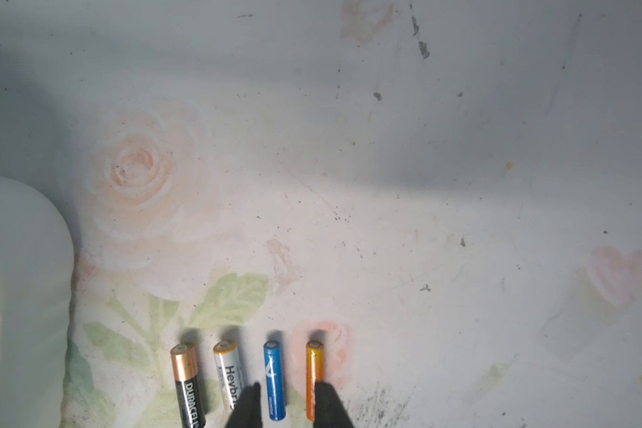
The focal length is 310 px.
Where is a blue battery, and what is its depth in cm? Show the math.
Location: (271, 349)
Opposite edges: (271, 340), (277, 420)
Size in pixels = sqrt((277 - 271)**2 + (420 - 340)**2) = 80 px
Actual size ~ 4.6 cm
Distance from the camera = focal length * actual size / size in pixels = 310 * 4.6 / 80 = 17.8 cm
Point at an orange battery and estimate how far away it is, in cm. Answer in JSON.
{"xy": [314, 347], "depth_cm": 18.5}
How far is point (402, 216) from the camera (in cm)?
18.0
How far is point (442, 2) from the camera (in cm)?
16.8
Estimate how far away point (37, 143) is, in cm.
18.7
